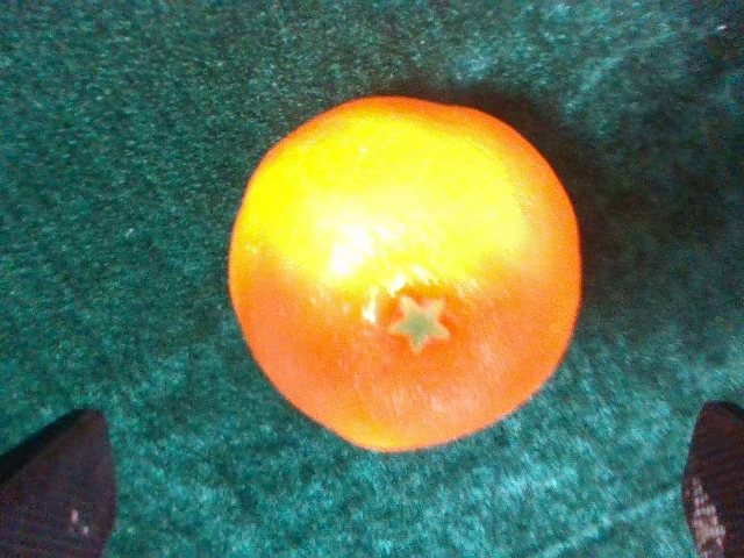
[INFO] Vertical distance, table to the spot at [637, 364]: 0.0 centimetres
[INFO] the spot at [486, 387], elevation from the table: 5.5 centimetres
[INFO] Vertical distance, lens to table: 17.6 centimetres
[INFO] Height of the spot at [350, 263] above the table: 5.3 centimetres
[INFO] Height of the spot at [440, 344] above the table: 5.7 centimetres
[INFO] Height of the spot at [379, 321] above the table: 5.6 centimetres
